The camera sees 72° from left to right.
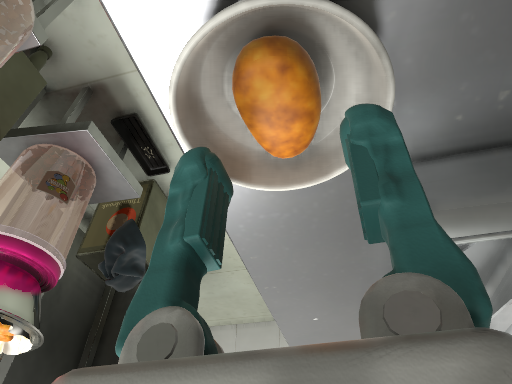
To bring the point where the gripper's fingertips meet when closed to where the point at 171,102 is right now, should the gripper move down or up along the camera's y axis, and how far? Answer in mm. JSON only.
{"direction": "up", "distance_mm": 21}

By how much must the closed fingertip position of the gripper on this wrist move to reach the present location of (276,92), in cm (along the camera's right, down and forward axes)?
(-0.2, -2.3, 0.6)

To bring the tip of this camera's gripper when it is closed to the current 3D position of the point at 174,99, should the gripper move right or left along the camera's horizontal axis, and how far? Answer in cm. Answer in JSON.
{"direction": "left", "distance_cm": 3.9}

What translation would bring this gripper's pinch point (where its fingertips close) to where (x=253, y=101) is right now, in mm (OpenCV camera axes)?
(-10, -21, 9)

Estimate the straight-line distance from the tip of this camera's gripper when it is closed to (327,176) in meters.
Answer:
0.044

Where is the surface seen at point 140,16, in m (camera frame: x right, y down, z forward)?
(-0.045, -0.069, 0.138)

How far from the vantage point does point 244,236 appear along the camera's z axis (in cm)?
24.4

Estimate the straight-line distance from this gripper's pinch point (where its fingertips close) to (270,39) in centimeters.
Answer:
4.1

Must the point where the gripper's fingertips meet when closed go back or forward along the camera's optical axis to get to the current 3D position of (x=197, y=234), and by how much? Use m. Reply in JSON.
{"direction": "back", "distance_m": 0.027}

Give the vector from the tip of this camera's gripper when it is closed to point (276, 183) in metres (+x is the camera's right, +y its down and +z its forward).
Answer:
(0.001, 0.009, 0.043)

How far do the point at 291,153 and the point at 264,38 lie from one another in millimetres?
48

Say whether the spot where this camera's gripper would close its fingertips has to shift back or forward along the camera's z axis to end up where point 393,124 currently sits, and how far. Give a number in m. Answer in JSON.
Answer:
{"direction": "back", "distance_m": 0.022}

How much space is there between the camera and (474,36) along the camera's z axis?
0.464 feet

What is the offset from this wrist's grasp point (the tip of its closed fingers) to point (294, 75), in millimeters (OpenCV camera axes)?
(4, -28, 2)

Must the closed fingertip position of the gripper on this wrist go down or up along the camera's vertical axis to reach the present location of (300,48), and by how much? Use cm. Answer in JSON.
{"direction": "up", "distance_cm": 3.9}

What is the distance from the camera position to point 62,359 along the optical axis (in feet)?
4.701

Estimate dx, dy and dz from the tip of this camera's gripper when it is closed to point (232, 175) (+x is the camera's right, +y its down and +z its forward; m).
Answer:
(-0.020, 0.005, 0.040)

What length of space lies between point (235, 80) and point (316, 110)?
0.108 feet

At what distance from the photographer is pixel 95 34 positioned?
39.62 inches

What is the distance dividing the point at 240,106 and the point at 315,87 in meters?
0.029
